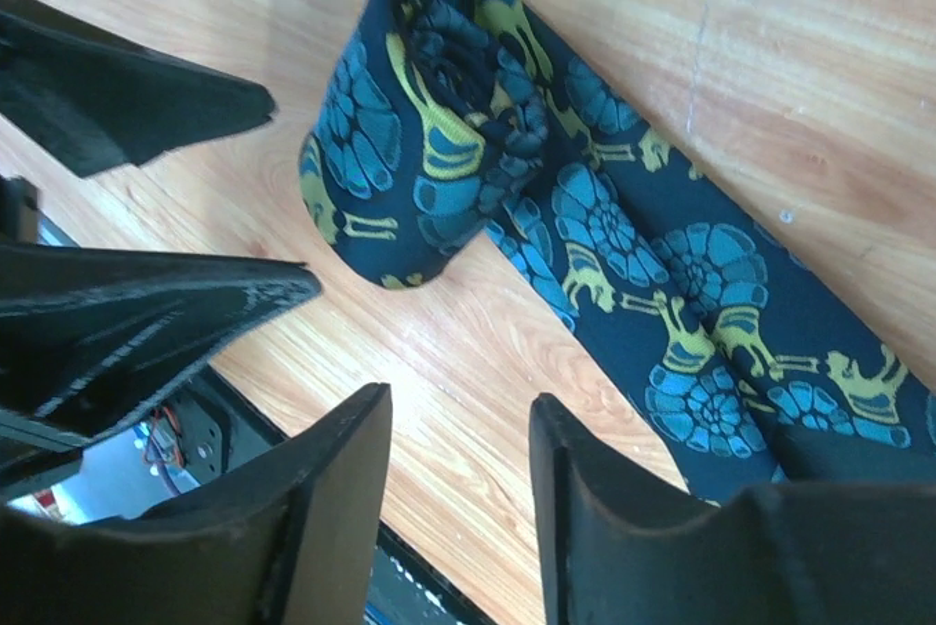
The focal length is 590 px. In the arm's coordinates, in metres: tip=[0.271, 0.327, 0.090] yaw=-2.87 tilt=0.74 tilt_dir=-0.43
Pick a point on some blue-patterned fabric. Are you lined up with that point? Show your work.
Blue-patterned fabric: pixel (476, 137)
Spot straight below the gripper: (574, 315)
Offset right in the picture ≈ -0.008 m
Offset up in the picture ≈ 0.060 m
Picture right, in the arm's axes = (cos(yaw), sin(yaw)) = (cos(-2.87), sin(-2.87)) = (-0.963, -0.268)
Picture up, in the arm's axes = (-sin(yaw), cos(yaw)) = (0.268, -0.963)
Move = offset right × picture right + offset up × picture up = -0.008 × (-0.963, -0.268) + 0.060 × (0.268, -0.963) = (0.024, -0.056) m
Goal = tip + move = (0.271, 0.327) + (0.024, -0.056) = (0.295, 0.271) m
Length of the move = √(0.024² + (-0.056)²) = 0.061 m
Lined up (within 0.02 m)? 0.061 ≥ 0.02, so no
